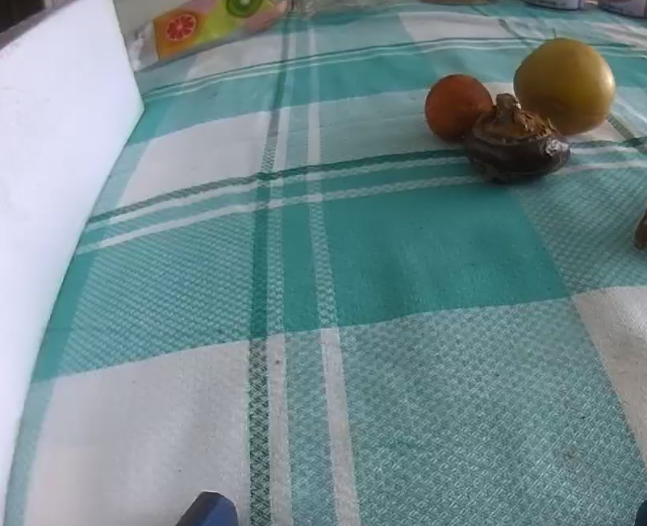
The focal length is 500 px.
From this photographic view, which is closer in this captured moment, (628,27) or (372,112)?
(372,112)

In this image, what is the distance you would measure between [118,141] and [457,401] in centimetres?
25.5

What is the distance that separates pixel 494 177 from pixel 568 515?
13.6 centimetres

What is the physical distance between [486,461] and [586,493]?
26mm

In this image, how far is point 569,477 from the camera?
0.10 meters

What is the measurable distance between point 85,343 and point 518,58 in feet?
1.01

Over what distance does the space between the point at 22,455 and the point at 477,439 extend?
14.4cm

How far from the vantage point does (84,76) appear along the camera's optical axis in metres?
0.24

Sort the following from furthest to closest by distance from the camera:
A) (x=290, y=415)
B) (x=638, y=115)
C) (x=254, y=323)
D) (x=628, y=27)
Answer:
1. (x=628, y=27)
2. (x=638, y=115)
3. (x=254, y=323)
4. (x=290, y=415)

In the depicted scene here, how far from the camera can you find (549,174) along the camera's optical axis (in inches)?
7.62

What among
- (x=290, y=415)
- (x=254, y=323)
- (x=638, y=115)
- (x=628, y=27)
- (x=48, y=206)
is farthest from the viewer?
(x=628, y=27)

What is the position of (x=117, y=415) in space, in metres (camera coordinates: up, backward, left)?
(-0.043, -0.141, 0.066)

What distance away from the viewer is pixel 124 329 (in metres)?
0.17

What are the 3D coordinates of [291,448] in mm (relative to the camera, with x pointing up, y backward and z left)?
(-47, -122, 9)

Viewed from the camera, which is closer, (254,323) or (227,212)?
(254,323)

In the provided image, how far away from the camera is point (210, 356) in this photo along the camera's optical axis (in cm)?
15.0

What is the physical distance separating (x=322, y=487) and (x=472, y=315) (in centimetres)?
6.8

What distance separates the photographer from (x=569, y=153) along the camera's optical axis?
188 millimetres

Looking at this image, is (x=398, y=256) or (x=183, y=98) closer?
(x=398, y=256)

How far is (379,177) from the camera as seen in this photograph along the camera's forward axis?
0.685 feet

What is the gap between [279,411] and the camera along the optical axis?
132 millimetres

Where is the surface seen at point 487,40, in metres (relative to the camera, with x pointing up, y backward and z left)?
(0.175, -0.341, -0.114)

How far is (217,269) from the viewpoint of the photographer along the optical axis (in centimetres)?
18.2
